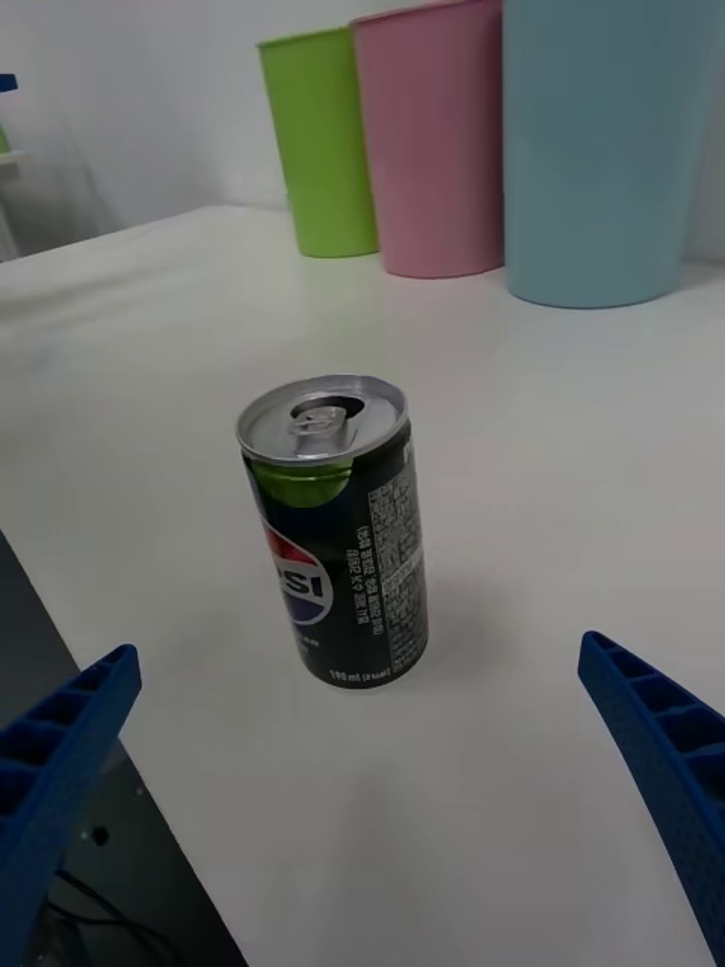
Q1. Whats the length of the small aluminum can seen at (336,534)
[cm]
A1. Roughly 11.2 centimeters.

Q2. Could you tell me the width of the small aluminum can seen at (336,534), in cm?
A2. Roughly 4.9 centimeters.

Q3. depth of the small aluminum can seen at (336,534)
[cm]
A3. Roughly 17.2 centimeters.

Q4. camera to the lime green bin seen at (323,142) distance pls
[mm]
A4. Roughly 646 millimeters.

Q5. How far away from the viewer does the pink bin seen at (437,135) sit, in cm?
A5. Roughly 52.6 centimeters.

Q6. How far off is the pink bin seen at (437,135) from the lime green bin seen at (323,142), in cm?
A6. Roughly 17.3 centimeters.

